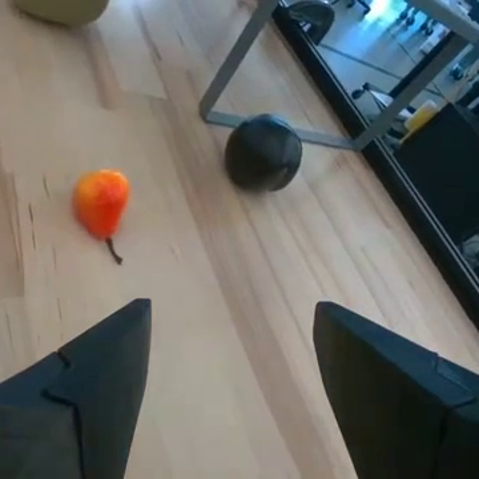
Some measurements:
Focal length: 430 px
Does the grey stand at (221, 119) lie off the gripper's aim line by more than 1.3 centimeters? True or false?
True.

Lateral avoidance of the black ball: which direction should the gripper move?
Left.

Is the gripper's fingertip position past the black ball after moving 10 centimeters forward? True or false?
False.

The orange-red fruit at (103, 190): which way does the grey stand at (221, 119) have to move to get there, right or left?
Left.

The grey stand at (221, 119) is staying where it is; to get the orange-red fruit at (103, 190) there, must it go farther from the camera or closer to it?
Farther.

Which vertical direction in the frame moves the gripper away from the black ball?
Down.

